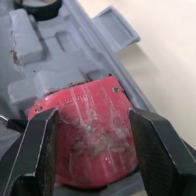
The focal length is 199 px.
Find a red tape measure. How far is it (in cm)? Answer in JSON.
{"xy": [89, 148], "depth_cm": 9.6}
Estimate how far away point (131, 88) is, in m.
0.124
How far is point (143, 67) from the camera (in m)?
0.151
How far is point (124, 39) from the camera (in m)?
0.140
